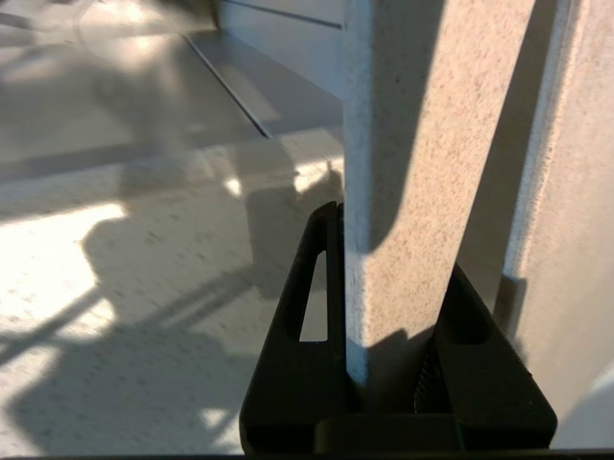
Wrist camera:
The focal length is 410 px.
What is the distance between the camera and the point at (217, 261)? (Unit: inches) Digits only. 7.2
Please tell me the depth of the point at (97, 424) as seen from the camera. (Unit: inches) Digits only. 8.2
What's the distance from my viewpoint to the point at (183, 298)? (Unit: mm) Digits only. 187
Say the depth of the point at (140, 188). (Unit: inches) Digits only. 6.5
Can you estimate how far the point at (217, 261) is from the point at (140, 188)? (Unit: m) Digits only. 0.044
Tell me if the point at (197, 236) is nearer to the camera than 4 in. no
